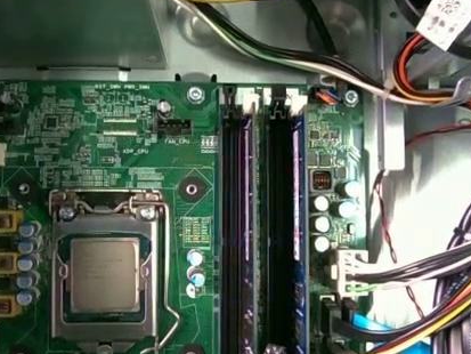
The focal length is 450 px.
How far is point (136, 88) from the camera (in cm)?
20.8
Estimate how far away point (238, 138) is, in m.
0.20
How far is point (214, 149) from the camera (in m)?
0.21
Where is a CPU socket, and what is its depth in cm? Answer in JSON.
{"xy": [111, 249], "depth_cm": 19.8}
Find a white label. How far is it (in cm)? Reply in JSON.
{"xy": [453, 8], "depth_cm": 13.8}
